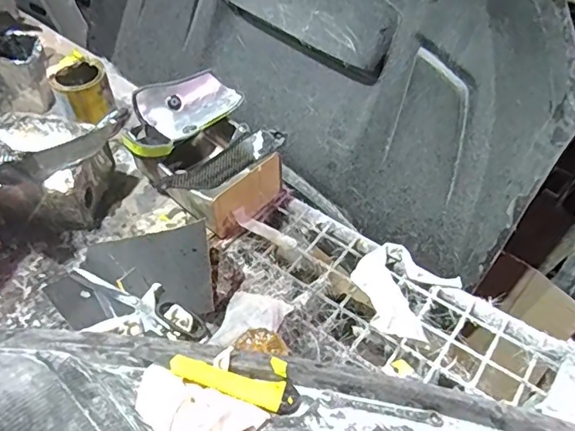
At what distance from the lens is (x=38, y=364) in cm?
55.7

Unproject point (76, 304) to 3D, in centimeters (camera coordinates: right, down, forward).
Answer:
(-32.7, 13.8, 77.5)

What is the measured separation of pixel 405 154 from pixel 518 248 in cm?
45.3

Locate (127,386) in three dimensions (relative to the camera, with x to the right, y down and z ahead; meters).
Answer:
(-0.180, 0.192, 0.562)

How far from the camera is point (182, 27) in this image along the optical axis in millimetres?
1828

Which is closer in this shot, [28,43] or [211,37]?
[28,43]

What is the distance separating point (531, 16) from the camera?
1.054 metres

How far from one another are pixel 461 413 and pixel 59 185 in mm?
676

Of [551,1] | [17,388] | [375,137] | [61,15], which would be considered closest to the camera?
[17,388]

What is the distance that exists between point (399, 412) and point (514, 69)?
89.8cm

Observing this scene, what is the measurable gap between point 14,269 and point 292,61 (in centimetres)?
107.8

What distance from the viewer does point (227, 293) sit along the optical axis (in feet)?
2.571

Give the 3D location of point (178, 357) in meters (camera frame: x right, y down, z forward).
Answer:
(-0.123, 0.160, 0.567)

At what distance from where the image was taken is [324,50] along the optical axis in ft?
4.916

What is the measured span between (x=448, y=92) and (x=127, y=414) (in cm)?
109.7

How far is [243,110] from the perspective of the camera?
5.705 feet

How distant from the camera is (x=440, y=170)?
1.385m

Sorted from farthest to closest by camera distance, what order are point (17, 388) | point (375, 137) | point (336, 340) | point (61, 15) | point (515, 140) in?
point (61, 15) → point (375, 137) → point (515, 140) → point (336, 340) → point (17, 388)

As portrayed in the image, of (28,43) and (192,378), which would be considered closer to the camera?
(192,378)

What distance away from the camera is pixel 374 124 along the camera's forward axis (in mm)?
1481

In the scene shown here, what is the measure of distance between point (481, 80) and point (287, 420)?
100.1 centimetres

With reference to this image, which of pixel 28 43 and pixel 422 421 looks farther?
pixel 28 43

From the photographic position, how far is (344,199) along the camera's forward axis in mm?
1591
